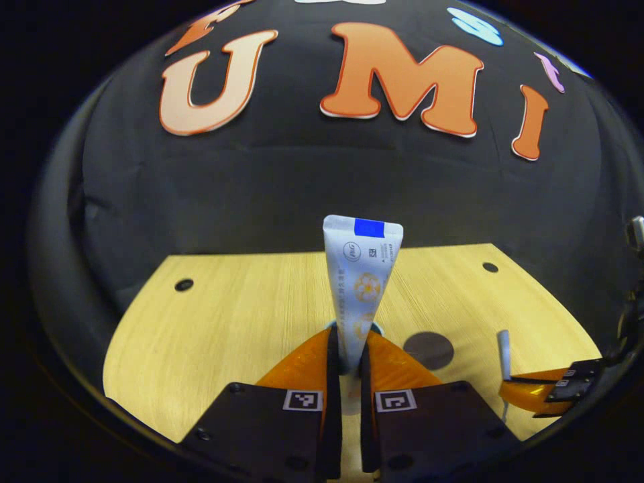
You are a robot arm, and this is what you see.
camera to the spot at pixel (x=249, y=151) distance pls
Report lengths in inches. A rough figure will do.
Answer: 17 in
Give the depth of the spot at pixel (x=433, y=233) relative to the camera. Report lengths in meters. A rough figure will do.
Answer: 0.59 m
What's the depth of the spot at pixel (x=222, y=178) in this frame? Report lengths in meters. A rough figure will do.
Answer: 0.46 m
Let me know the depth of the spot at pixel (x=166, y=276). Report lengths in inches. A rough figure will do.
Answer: 20 in
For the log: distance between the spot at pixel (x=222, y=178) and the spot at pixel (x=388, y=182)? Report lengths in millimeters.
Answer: 401 mm
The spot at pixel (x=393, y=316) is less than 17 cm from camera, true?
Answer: no
